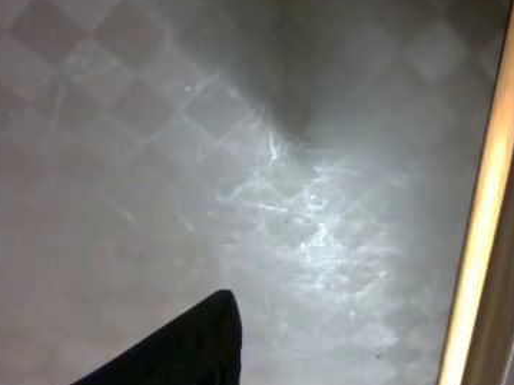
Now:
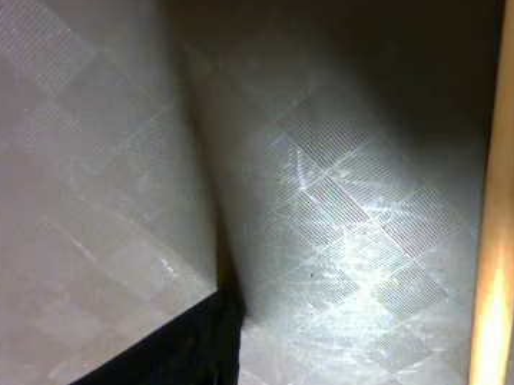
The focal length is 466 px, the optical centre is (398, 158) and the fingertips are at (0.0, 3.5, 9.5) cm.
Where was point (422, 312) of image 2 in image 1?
[366, 244]
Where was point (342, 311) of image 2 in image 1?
[310, 247]
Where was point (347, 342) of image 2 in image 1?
[315, 272]
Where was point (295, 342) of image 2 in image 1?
[278, 275]
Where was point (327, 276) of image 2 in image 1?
[297, 221]
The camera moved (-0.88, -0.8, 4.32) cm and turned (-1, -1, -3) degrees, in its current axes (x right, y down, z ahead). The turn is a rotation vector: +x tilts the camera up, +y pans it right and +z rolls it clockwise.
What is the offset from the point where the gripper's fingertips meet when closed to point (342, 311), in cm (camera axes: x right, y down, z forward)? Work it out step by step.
Same point in image 1: (310, 247)
Lens distortion: small
Without the rotation = (310, 247) rotated by (1, 1, 3) degrees = (314, 234)
Disparity in y = 234 - 311 = -77 px
Pixels from centre = 234 - 158 = 76 px
Depth = (focal length * move down - pixels from centre * move ahead) / disparity = (466 * (-0.8) - 76 * 4.32) / (-77) = (-372.8 - 328.32) / (-77) = -701.12 / (-77) = 9.1 cm
Right of the camera = (x - centre x) * depth / focal length = (342 - 398) * 9.1 / 466 = -1.1 cm
Down from the camera = (y - centre y) * depth / focal length = (311 - 158) * 9.1 / 466 = 3.0 cm
From the fingertips = (right, down, depth) - fingertips = (-1.1, 3.0, 9.1) - (0.0, 3.5, 9.5) = (-1.1, -0.5, -0.4) cm
If I closed now, would that point be between the fingertips? yes
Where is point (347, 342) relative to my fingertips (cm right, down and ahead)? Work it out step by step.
Same point in image 1: (315, 272)
Lens distortion: small
Without the rotation = (315, 272) rotated by (1, 1, 3) degrees = (318, 259)
Disparity in y = 259 - 342 = -83 px
Pixels from centre = 259 - 158 = 101 px
Depth = (focal length * move down - pixels from centre * move ahead) / disparity = (466 * (-0.8) - 101 * 4.32) / (-83) = (-372.8 - 436.32) / (-83) = -809.12 / (-83) = 9.7 cm
Right of the camera = (x - centre x) * depth / focal length = (347 - 398) * 9.7 / 466 = -1.1 cm
Down from the camera = (y - centre y) * depth / focal length = (342 - 158) * 9.7 / 466 = 3.8 cm
From the fingertips = (right, down, depth) - fingertips = (-1.1, 3.8, 9.7) - (0.0, 3.5, 9.5) = (-1.1, 0.3, 0.2) cm
If I closed now, would that point be between the fingertips? yes
